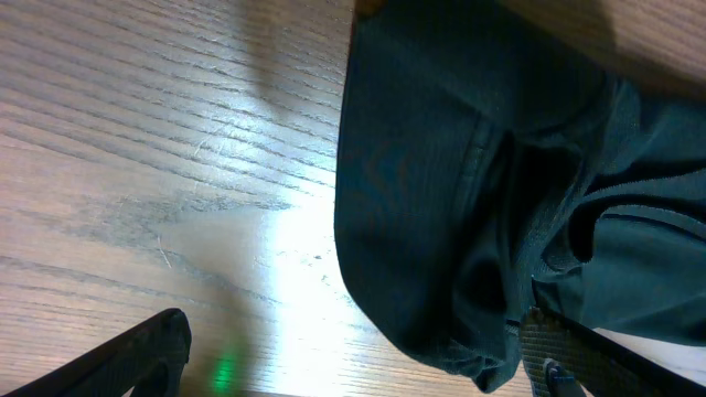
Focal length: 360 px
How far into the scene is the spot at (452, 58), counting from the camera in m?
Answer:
Approximately 0.137 m
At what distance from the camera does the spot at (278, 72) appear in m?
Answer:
Approximately 0.145 m
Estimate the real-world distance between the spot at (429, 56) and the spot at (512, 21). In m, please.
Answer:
Approximately 0.033 m
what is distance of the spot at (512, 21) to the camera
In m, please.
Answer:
Approximately 0.133 m
